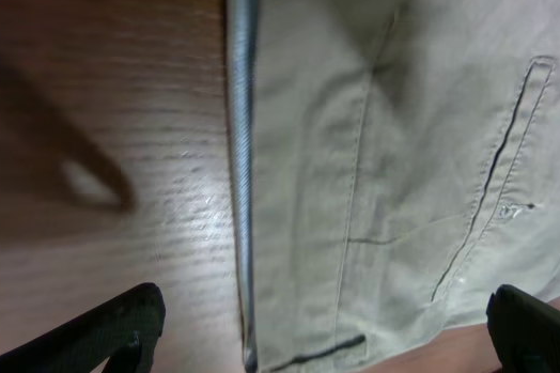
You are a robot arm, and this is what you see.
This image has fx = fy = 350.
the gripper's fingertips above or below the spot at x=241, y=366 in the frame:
Above.
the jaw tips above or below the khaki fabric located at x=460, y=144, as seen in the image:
Below.
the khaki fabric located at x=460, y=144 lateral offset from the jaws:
Right 55 millimeters.
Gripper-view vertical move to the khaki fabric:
Up.
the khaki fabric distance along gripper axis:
63 millimeters.
